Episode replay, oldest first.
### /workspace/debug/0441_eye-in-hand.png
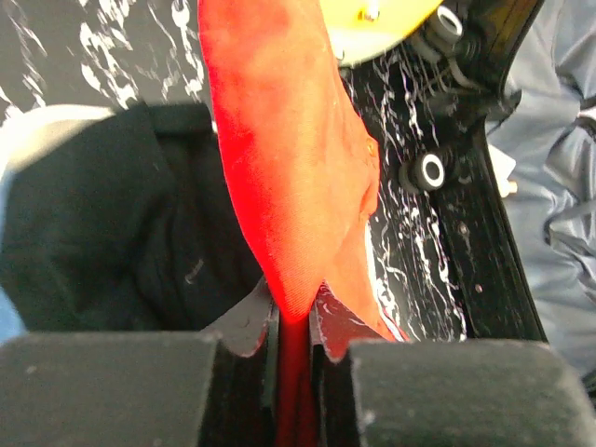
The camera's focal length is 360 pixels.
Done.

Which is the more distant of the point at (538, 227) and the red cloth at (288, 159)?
the point at (538, 227)

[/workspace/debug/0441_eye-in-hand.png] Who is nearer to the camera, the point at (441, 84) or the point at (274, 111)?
the point at (274, 111)

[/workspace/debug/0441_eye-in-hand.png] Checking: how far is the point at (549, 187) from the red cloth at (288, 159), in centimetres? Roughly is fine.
80 centimetres

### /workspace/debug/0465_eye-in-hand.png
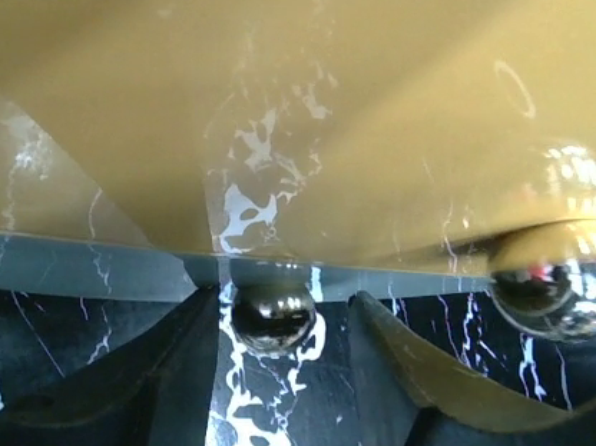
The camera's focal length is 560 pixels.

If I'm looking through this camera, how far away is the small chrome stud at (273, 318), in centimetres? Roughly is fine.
14 centimetres

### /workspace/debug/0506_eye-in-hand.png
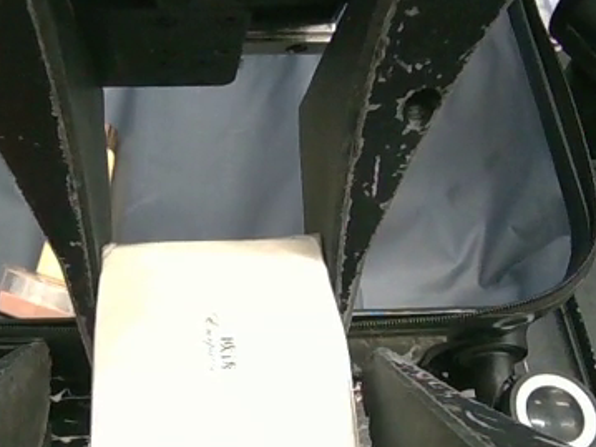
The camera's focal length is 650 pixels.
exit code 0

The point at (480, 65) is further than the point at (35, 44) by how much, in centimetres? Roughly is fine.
38 centimetres

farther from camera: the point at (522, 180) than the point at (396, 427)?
yes

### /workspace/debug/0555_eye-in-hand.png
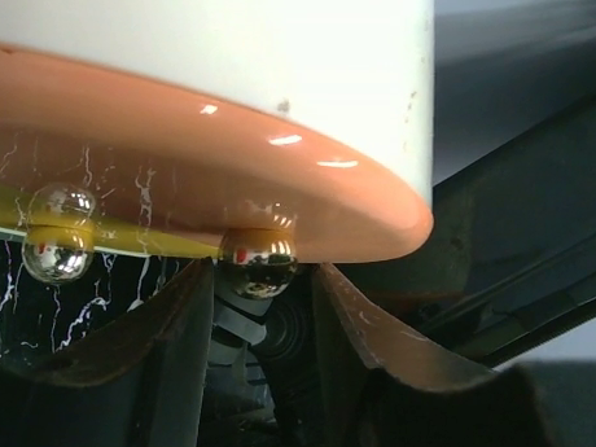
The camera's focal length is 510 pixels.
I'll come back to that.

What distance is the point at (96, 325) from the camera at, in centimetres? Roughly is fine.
37 centimetres

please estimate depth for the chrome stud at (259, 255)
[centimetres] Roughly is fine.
13 centimetres

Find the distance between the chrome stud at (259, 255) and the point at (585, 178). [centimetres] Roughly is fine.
25 centimetres

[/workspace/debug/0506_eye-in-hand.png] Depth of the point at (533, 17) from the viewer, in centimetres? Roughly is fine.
45 centimetres

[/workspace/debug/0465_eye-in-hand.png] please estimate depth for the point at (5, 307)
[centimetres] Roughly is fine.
16 centimetres

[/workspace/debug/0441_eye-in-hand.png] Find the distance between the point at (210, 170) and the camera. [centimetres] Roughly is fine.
36 centimetres

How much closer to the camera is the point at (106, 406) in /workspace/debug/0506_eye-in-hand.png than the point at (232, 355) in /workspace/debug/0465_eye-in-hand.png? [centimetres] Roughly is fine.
8 centimetres

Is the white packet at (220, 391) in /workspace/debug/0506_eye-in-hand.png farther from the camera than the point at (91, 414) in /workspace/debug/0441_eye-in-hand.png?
yes

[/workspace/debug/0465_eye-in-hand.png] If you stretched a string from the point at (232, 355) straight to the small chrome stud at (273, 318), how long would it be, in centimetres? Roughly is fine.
8 centimetres

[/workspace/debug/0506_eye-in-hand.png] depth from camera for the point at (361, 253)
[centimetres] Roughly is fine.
15 centimetres

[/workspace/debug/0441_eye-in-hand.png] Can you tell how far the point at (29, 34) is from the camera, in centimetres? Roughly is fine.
39 centimetres

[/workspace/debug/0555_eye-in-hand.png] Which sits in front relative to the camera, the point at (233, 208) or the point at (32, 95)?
the point at (32, 95)

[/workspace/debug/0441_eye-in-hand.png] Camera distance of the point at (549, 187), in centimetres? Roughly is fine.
73 centimetres

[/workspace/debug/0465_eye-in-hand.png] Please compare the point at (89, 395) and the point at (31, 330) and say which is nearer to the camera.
the point at (89, 395)

